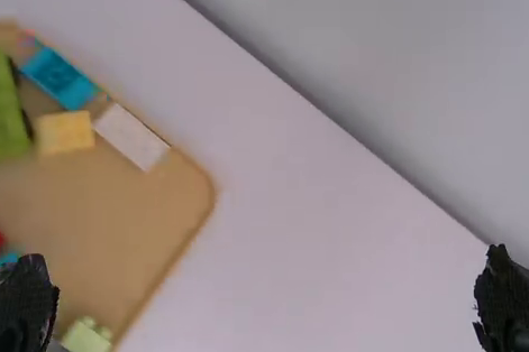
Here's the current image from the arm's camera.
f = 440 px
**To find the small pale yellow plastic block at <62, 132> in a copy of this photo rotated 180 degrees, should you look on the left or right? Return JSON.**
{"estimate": "right"}

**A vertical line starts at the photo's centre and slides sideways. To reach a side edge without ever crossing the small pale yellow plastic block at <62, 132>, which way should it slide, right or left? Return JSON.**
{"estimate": "right"}

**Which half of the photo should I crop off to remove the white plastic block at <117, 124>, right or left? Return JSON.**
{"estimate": "left"}

